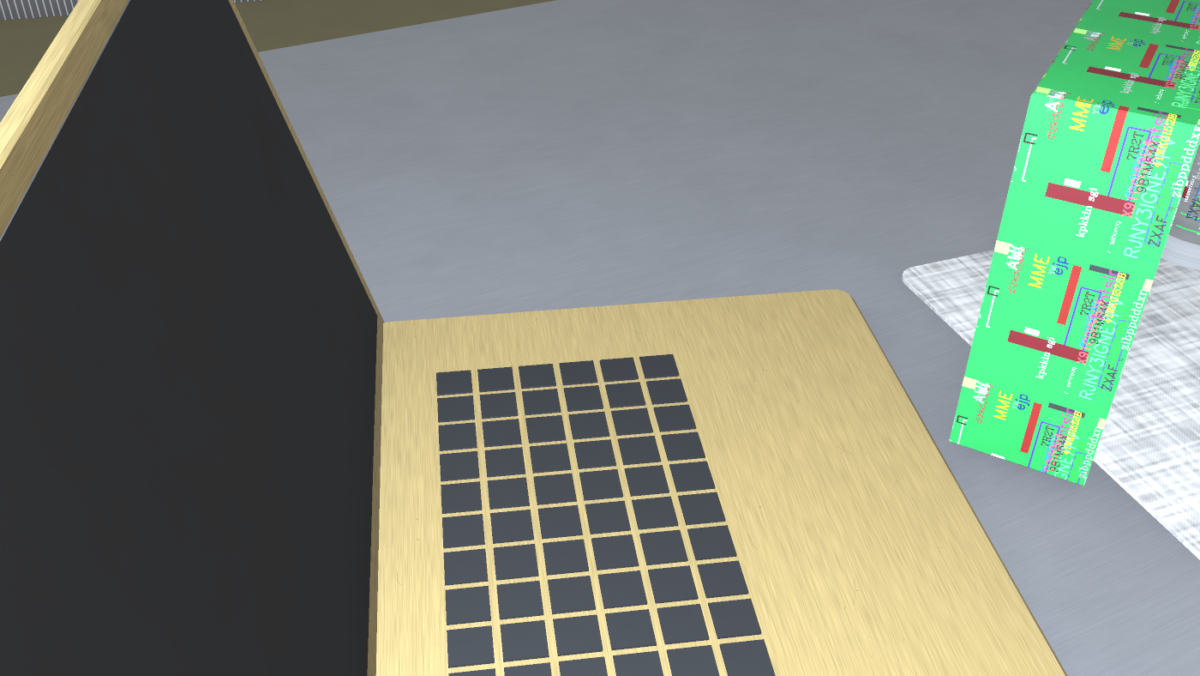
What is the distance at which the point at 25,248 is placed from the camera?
0.25 m

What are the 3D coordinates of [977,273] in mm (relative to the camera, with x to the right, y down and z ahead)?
(204, -35, 629)

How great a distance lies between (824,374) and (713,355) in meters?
0.05

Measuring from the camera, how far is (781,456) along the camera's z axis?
49.2 centimetres

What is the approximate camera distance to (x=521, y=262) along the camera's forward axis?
639 mm

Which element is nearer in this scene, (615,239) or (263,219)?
(263,219)

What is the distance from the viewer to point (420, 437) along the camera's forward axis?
501mm

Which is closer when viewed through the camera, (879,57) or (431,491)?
(431,491)

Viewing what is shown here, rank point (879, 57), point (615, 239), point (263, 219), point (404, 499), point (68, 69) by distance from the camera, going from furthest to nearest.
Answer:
point (879, 57) > point (615, 239) > point (404, 499) > point (263, 219) > point (68, 69)

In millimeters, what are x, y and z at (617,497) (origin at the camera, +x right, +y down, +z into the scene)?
(7, 64, 471)

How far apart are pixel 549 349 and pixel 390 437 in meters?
0.09

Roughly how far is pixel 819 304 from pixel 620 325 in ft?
0.34

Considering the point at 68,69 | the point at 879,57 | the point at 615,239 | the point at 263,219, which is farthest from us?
the point at 879,57

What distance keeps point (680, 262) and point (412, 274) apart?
14.6 centimetres

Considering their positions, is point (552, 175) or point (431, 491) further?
point (552, 175)

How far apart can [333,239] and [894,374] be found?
0.26 meters

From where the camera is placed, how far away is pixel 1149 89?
422 millimetres

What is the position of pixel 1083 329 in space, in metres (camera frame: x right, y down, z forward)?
(0.189, -0.003, 0.456)

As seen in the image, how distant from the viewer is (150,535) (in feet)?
0.88

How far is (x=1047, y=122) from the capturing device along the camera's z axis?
1.383 feet

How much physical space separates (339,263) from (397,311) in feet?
0.28

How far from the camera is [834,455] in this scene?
0.49m

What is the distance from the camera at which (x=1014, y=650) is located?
410mm
